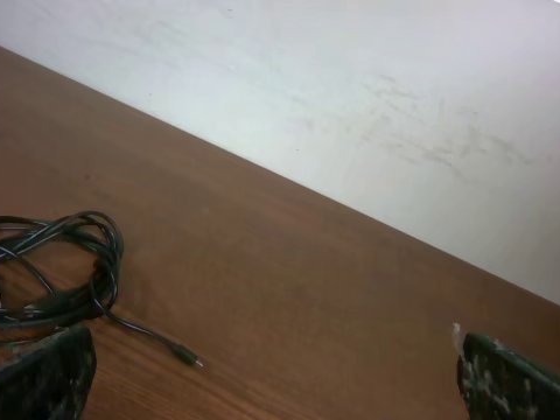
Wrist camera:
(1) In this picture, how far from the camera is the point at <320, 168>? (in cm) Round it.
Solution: 62 cm
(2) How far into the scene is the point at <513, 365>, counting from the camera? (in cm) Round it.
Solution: 7 cm
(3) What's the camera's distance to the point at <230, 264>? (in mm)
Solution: 393 mm
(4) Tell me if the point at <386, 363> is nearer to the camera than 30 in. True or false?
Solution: true
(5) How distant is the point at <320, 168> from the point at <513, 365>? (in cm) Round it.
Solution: 55 cm
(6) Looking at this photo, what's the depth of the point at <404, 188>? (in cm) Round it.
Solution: 60 cm
